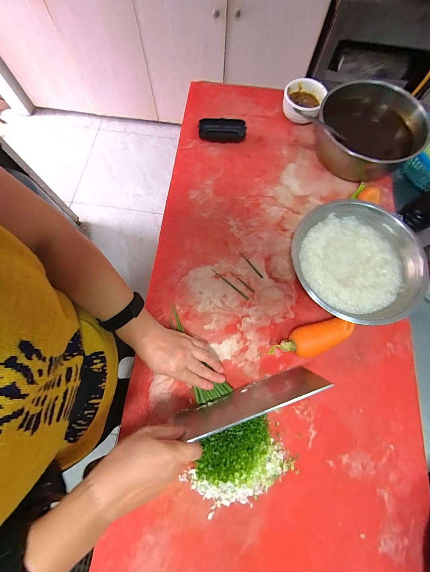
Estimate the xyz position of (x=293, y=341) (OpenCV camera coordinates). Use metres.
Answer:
(0.135, 0.095, 0.404)

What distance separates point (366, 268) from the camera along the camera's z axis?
43.0cm

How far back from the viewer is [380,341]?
0.440 metres

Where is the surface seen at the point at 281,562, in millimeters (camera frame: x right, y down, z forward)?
(97, 405, 343)

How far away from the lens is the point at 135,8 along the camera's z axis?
103.1cm

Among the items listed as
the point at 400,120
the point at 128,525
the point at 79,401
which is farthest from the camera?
the point at 400,120

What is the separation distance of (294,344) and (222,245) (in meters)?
0.237

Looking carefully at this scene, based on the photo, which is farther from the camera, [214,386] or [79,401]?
[214,386]

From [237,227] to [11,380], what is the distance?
433mm

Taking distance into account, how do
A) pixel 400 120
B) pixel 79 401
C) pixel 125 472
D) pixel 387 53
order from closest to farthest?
pixel 125 472
pixel 79 401
pixel 400 120
pixel 387 53

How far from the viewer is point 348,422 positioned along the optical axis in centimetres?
40.0

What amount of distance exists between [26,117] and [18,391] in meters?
2.084

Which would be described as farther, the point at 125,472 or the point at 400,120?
the point at 400,120

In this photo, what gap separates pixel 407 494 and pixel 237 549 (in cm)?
27.8

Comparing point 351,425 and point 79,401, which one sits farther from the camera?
point 351,425

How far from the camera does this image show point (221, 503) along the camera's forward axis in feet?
1.180

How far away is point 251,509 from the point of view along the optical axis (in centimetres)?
36.2

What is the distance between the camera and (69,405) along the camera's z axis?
0.249 metres

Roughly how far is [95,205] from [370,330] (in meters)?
1.586

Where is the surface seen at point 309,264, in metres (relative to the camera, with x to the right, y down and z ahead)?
(0.171, -0.039, 0.424)

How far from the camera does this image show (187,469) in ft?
1.223

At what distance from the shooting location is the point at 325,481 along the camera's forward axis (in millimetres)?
376

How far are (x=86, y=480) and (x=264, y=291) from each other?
1.218 feet
